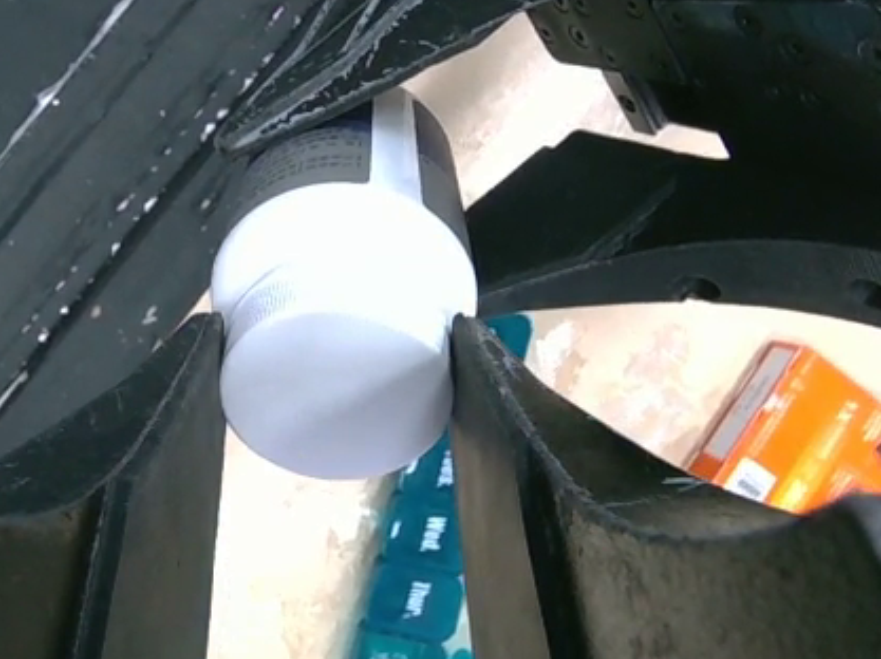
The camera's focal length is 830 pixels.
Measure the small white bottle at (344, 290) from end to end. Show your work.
Actual size ≈ 6.8 cm
Edges: (328, 123), (362, 476)
Size in the image = √((362 - 328)² + (476 - 123)²) = 355 px
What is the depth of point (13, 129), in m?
0.345
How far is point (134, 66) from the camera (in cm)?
35.3
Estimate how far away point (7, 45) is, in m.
0.344
